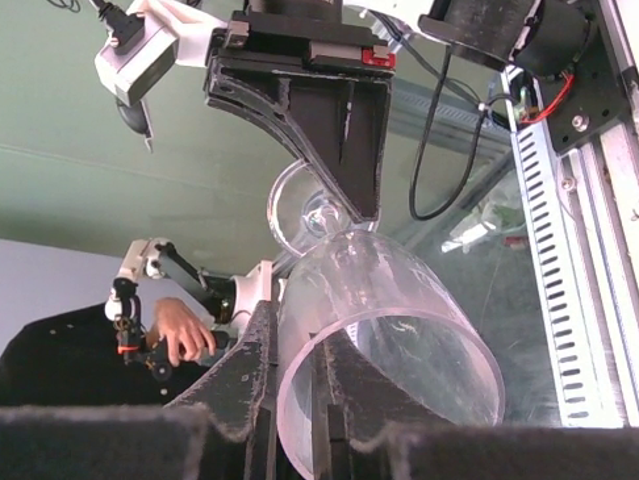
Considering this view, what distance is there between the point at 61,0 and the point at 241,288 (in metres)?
0.62

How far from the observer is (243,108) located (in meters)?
0.30

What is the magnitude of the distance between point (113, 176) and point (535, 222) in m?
1.46

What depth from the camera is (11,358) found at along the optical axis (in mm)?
1038

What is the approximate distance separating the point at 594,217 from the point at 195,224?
1.64 m

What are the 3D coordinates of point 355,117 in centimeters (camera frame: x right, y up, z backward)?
(2.0, 6.9, -29.2)

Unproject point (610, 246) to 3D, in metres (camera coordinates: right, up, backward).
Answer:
(0.233, -0.005, -0.415)

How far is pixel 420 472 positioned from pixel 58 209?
6.452 ft

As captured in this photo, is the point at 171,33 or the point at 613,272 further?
the point at 613,272

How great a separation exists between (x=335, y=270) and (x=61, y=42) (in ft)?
4.23

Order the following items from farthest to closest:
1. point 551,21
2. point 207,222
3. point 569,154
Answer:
point 207,222 → point 569,154 → point 551,21

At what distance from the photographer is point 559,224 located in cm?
46.3

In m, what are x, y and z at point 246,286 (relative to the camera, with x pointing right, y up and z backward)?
(-0.155, -0.098, -1.081)

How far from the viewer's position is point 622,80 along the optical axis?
0.43 m

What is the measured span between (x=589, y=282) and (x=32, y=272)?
1.88 m

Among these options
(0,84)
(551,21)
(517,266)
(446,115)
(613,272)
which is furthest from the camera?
(0,84)

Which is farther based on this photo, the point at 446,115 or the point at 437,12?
the point at 446,115

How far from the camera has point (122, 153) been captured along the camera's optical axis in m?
1.55

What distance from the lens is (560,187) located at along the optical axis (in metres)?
0.47

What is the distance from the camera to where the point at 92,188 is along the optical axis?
1.69 m

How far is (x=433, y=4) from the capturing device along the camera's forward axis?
0.43 m

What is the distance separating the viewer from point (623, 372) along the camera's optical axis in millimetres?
385

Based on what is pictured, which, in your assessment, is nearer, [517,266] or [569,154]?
[569,154]
